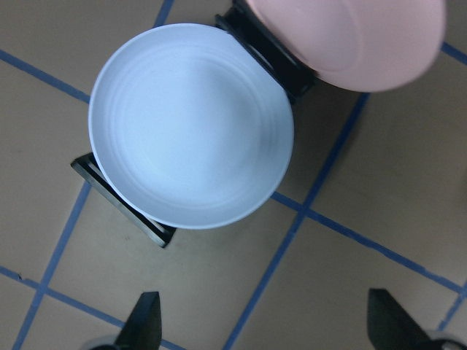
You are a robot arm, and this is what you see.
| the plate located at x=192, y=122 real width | 0.204 m |
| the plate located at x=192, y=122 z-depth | 0.367 m |
